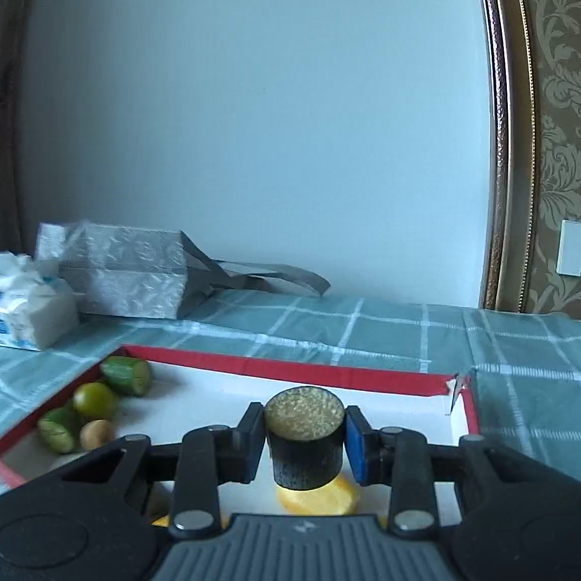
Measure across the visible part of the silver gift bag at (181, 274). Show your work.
Actual size ≈ 10.6 cm
Opposite edges: (177, 317), (185, 234)
Apparent size = √((185 - 177)² + (317 - 234)²) = 83 px
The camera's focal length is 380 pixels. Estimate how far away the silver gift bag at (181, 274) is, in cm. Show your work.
Depth = focal length · actual size / apparent size = 380 · 10.6 / 83 = 48.5 cm
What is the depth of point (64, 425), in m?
0.232
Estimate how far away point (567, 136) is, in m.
0.436
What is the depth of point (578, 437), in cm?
24.3
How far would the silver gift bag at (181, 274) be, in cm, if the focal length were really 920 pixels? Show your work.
Depth = focal length · actual size / apparent size = 920 · 10.6 / 83 = 117.5 cm
